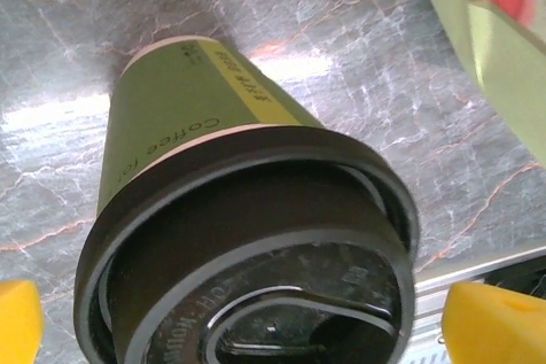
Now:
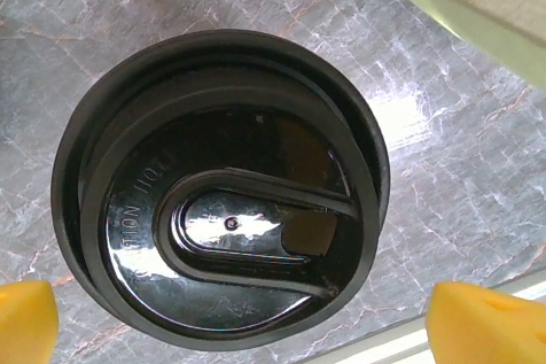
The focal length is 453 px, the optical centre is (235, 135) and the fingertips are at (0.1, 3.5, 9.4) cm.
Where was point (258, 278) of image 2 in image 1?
out of view
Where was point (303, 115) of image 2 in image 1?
[383, 253]
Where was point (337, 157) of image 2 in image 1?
[392, 283]
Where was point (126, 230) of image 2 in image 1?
[174, 338]
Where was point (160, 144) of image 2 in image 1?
[236, 265]
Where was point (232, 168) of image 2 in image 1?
[297, 288]
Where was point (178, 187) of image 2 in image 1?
[239, 303]
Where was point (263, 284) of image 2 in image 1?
out of view
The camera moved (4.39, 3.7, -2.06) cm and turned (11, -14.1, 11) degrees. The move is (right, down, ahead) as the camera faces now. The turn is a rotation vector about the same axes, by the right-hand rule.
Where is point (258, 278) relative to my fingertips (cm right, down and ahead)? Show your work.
Same point in image 1: out of view, so can't triangulate
Depth ≈ 11.1 cm
Right of the camera = (x - centre x) * depth / focal length = (258 - 235) * 11.1 / 453 = 0.6 cm
Down from the camera = (y - centre y) * depth / focal length = (278 - 135) * 11.1 / 453 = 3.5 cm
From the fingertips = (right, down, depth) - fingertips = (0.6, 3.5, 11.1) - (0.1, 3.5, 9.4) = (0.5, 0.0, 1.7) cm
If I closed now, would that point be between the fingertips? no
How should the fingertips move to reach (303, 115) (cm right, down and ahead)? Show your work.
Same point in image 1: (383, 253)
Lens distortion: small
Without the rotation = (383, 253) rotated by (-11, 14.1, -11) degrees = (572, 325)
Parallax in x = 572 - 303 = 269 px
Pixels from centre = 572 - 235 = 337 px
Depth = (focal length * move right - pixels from centre * move ahead) / parallax = (453 * 4.39 - 337 * (-2.06)) / 269 = (1988.67 - (-694.22)) / 269 = 2682.89 / 269 = 10.0 cm
Right of the camera = (x - centre x) * depth / focal length = (303 - 235) * 10.0 / 453 = 1.5 cm
Down from the camera = (y - centre y) * depth / focal length = (115 - 135) * 10.0 / 453 = -0.4 cm
From the fingertips = (right, down, depth) - fingertips = (1.5, -0.4, 10.0) - (0.1, 3.5, 9.4) = (1.4, -3.9, 0.6) cm
If I closed now, would that point be between the fingertips? no
